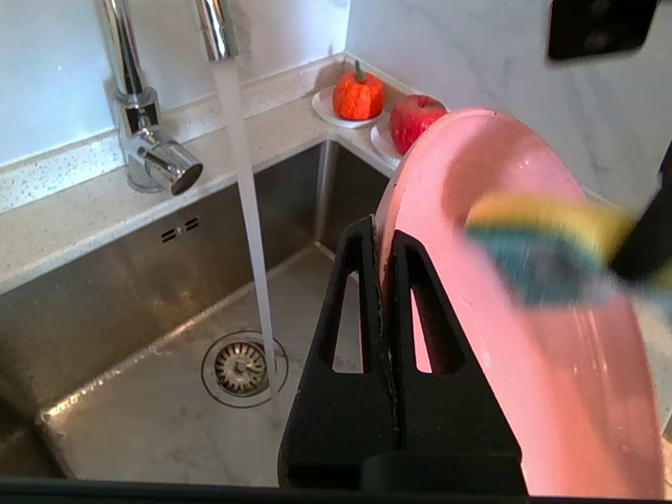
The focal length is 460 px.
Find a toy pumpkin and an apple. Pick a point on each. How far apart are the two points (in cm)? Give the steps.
Toy pumpkin: at (358, 95), depth ≈ 64.5 cm
Apple: at (412, 119), depth ≈ 58.6 cm
Offset in the image plane ≈ 8.4 cm
Depth offset = 64.5 − 58.6 = 5.9 cm
Straight-line distance = √(offset in the image plane² + depth offset²) = √(8.4² + 5.9²) = 10.3 cm
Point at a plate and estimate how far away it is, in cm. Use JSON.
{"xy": [550, 405], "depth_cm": 21.8}
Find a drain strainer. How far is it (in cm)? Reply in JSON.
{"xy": [241, 368], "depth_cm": 66.8}
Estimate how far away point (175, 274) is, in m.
0.609
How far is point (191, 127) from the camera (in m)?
0.599
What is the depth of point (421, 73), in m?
0.651
